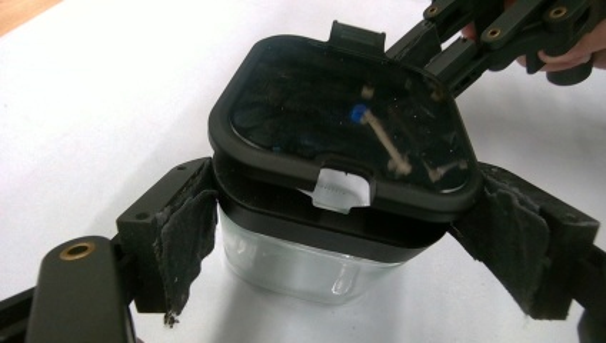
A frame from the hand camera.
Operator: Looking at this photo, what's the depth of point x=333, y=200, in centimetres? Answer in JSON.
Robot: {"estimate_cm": 7.7}
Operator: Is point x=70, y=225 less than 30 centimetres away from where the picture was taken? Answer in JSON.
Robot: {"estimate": true}
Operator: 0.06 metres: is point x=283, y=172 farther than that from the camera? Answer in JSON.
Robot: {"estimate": true}
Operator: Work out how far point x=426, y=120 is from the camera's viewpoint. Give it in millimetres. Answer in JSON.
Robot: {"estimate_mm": 90}
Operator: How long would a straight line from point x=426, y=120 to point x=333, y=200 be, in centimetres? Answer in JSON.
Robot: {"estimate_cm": 3.8}
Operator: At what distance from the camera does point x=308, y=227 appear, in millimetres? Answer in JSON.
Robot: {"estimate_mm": 78}
